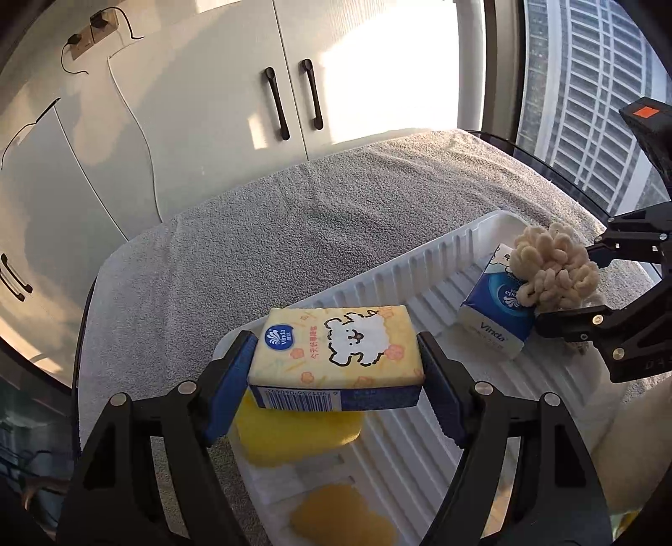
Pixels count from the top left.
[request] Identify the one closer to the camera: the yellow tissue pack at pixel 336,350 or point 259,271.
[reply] The yellow tissue pack at pixel 336,350.
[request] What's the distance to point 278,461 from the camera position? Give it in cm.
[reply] 10.0 centimeters.
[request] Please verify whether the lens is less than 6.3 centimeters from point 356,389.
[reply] No.
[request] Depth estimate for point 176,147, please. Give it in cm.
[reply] 32.5 centimeters.
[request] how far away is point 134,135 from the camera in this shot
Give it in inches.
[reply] 10.8 inches.
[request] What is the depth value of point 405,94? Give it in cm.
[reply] 42.1 centimeters.
